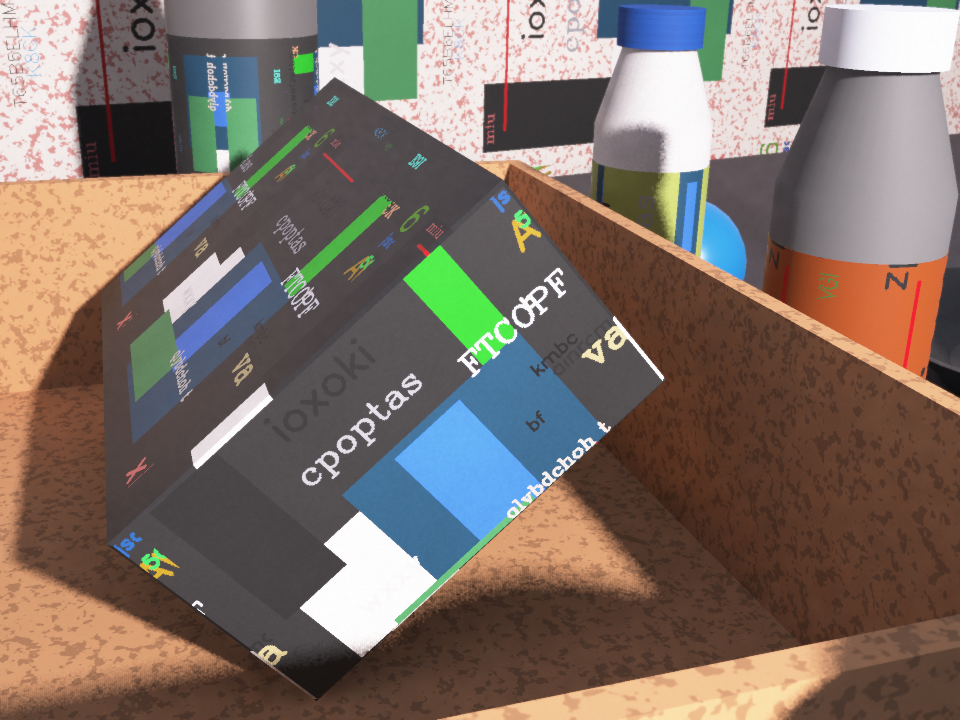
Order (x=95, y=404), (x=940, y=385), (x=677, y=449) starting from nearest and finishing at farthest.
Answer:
(x=677, y=449), (x=95, y=404), (x=940, y=385)

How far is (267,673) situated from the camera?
0.775 feet

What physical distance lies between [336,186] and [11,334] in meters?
0.168

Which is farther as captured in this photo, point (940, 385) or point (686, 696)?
point (940, 385)

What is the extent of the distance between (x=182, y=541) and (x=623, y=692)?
11.1 cm

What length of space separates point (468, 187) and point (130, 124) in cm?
46.7

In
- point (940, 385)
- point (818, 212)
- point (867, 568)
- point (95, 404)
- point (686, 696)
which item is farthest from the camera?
point (940, 385)

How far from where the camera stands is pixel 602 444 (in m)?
0.347

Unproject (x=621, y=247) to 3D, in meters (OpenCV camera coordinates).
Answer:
(0.042, -0.033, 0.320)

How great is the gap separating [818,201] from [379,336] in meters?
0.118

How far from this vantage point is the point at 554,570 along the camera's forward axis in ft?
0.910

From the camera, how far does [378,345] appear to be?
203 mm

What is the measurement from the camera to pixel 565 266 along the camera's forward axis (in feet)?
0.689

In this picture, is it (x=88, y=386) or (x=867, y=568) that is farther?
(x=88, y=386)

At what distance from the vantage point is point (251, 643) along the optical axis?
0.217 metres

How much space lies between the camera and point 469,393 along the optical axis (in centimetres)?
21.3

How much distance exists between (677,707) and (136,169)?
1.887 feet

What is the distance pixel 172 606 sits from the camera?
0.850ft

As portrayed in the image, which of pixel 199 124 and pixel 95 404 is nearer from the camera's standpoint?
pixel 95 404

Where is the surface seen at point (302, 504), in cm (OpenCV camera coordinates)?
(-3.4, 2.8, 21.0)

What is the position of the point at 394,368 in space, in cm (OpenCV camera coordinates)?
(-1.6, 0.2, 20.6)

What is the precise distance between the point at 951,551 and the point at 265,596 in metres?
0.130

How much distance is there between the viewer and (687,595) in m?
0.268
